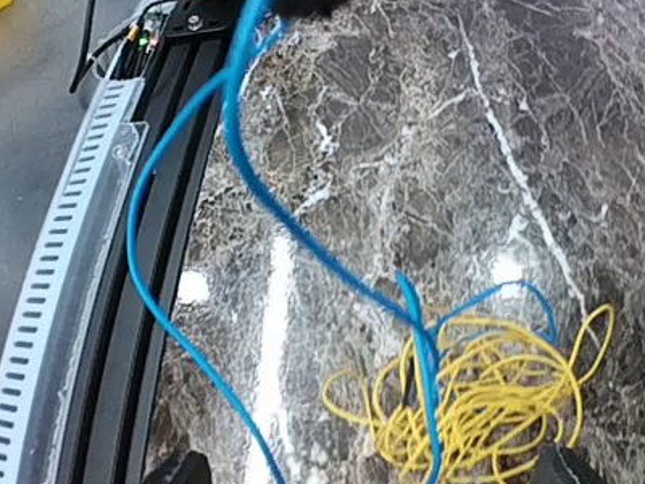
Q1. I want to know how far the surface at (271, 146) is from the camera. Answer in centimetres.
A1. Approximately 37.4 cm.

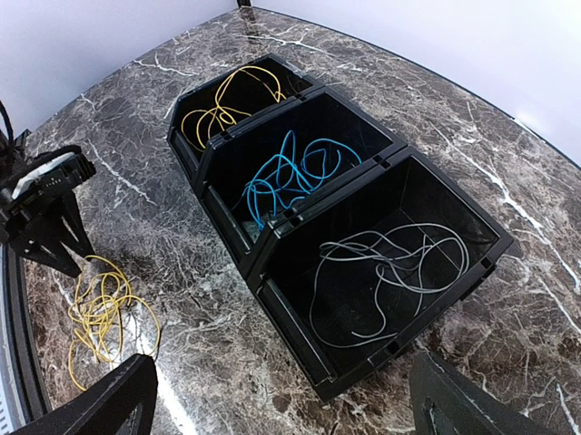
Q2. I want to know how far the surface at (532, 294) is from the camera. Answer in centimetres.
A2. Approximately 22.9 cm.

